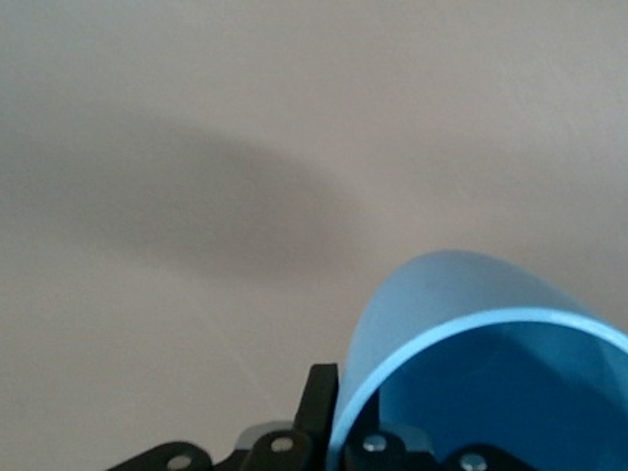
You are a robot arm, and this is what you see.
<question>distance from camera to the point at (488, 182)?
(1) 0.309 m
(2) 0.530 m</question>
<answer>(1)</answer>
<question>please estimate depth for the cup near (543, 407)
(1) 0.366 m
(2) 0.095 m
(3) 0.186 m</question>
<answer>(3)</answer>
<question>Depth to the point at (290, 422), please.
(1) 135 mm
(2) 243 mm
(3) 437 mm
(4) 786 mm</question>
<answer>(1)</answer>
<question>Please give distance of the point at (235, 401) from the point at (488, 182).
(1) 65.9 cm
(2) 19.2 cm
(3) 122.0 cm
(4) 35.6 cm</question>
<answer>(2)</answer>
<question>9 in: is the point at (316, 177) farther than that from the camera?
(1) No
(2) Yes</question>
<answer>(2)</answer>
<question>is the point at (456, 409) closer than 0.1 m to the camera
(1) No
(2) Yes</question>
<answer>(1)</answer>
